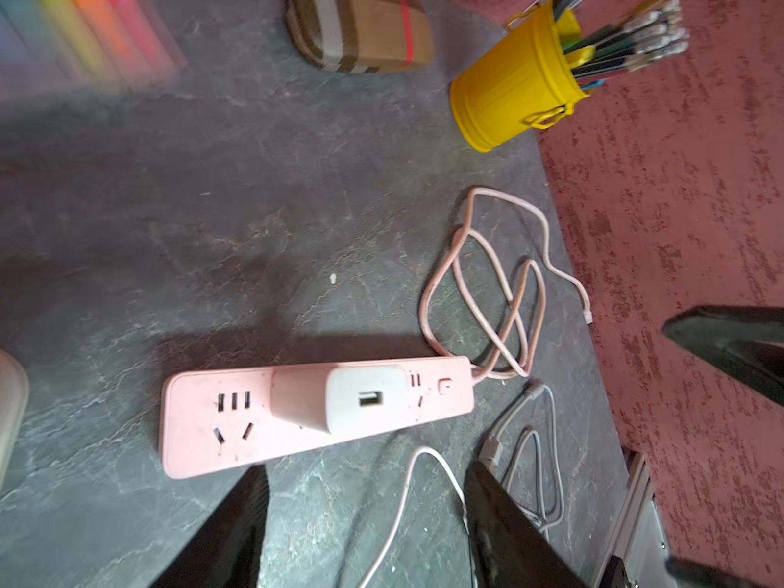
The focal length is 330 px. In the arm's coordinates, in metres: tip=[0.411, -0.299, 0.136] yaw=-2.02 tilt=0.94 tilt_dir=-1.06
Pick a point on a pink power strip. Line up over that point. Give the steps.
Pink power strip: pixel (220, 427)
Where the gripper would land: (252, 438)
Gap right in the image ≈ -0.016 m
Gap up in the image ≈ 0.006 m
Image right, in the arm's axes = (cos(yaw), sin(yaw)) = (cos(-2.02), sin(-2.02)) = (-0.434, -0.901)
Image up, in the arm's axes = (-sin(yaw), cos(yaw)) = (0.901, -0.434)
Move = gap right * image right + gap up * image up = -0.016 * (-0.434, -0.901) + 0.006 * (0.901, -0.434) = (0.012, 0.012) m
Goal = tip + move = (0.411, -0.299) + (0.012, 0.012) = (0.423, -0.287) m
Length of the move = sqrt(0.012^2 + 0.012^2) = 0.017 m
Lined up before the move (within 0.02 m)? 0.017 < 0.02, so yes
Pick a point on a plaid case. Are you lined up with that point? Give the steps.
Plaid case: pixel (351, 35)
Where the gripper would land: (252, 438)
Gap right in the image ≈ 0.052 m
Gap up in the image ≈ 0.269 m
Image right, in the arm's axes = (cos(yaw), sin(yaw)) = (cos(-2.02), sin(-2.02)) = (-0.434, -0.901)
Image up, in the arm's axes = (-sin(yaw), cos(yaw)) = (0.901, -0.434)
Move = gap right * image right + gap up * image up = 0.052 * (-0.434, -0.901) + 0.269 * (0.901, -0.434) = (0.220, -0.164) m
Goal = tip + move = (0.411, -0.299) + (0.220, -0.164) = (0.631, -0.463) m
Length of the move = sqrt(0.220^2 + (-0.164)^2) = 0.274 m
Lined up (within 0.02 m)? 0.274 >= 0.02, so no
